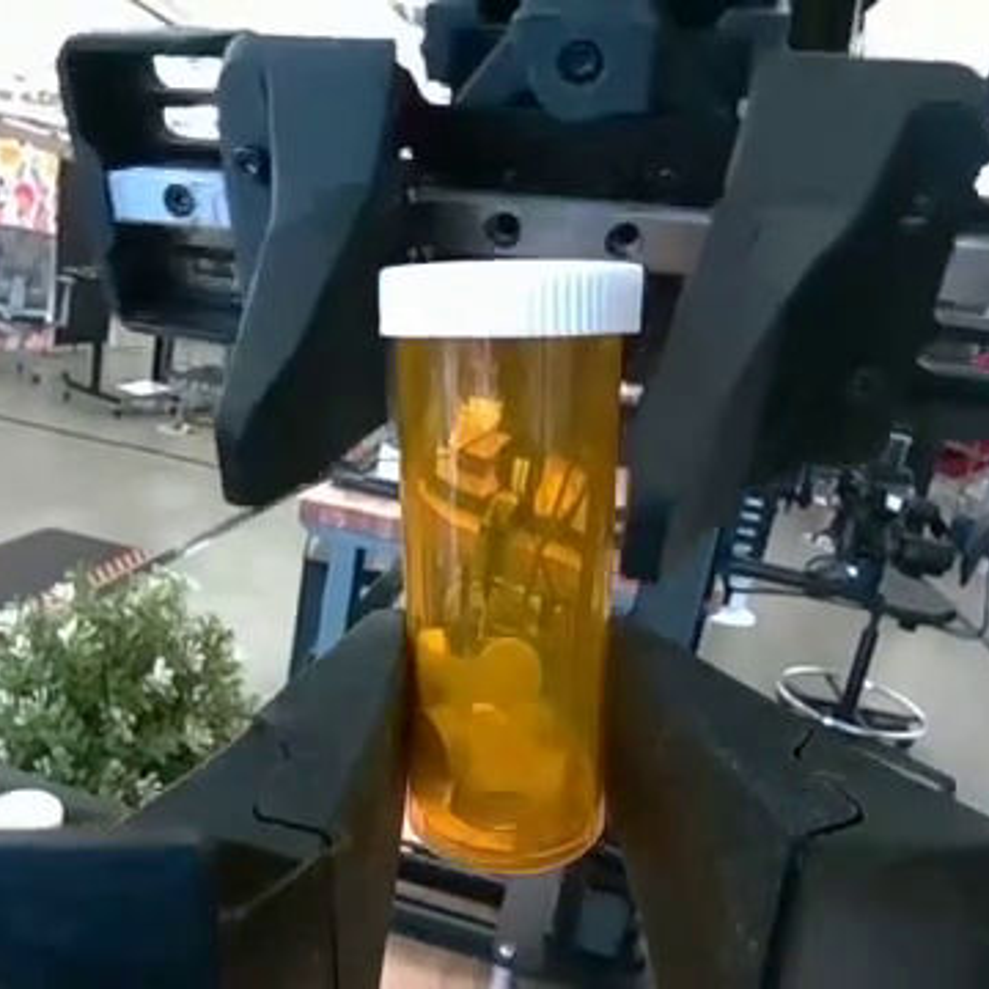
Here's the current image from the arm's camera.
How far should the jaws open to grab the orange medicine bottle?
2.2 centimetres.

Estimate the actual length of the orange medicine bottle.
6.2 centimetres.

